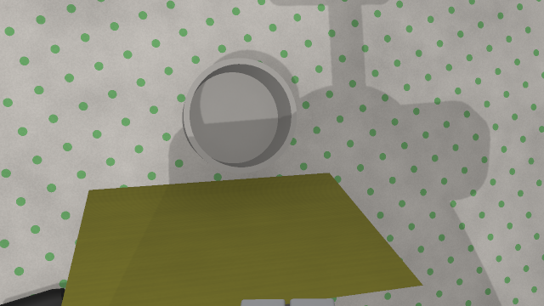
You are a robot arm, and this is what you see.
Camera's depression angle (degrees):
76
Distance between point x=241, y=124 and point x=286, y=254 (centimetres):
9
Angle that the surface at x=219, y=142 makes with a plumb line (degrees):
90
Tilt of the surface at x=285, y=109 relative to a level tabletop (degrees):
88
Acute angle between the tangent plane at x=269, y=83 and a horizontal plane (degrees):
88
